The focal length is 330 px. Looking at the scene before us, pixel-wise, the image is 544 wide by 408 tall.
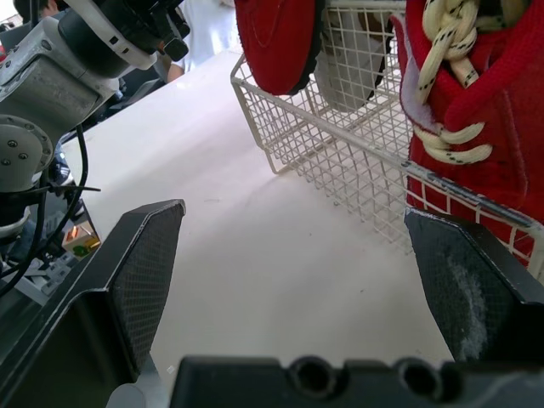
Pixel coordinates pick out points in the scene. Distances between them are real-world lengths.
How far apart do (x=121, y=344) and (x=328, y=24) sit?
0.23 m

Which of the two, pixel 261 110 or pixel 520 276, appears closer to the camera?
pixel 520 276

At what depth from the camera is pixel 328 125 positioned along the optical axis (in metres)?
0.19

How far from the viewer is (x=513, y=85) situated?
0.09 m

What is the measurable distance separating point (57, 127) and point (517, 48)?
0.26 meters

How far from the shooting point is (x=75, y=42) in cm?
21.1

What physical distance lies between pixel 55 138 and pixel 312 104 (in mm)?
226

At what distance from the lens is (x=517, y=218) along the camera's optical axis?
0.09m

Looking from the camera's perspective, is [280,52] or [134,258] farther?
[280,52]

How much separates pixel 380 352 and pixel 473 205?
4.42 inches

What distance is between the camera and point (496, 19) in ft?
0.30

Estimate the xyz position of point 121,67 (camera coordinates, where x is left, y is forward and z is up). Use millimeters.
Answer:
(104, 230, 93)

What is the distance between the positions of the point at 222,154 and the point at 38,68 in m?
0.22

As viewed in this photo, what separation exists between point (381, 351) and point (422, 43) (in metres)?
0.16

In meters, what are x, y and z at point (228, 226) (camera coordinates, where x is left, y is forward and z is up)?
(0.041, 0.310, -0.023)

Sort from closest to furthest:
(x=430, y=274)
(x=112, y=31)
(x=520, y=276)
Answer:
(x=520, y=276), (x=430, y=274), (x=112, y=31)

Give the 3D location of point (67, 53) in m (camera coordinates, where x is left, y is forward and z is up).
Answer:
(0.131, 0.211, 0.095)

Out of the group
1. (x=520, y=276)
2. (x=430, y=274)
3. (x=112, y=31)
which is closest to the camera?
(x=520, y=276)

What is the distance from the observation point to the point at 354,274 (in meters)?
0.23

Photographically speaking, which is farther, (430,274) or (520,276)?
(430,274)

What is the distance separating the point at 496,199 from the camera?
0.11 m

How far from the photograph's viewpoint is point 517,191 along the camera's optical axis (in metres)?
0.11

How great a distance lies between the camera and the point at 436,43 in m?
0.10
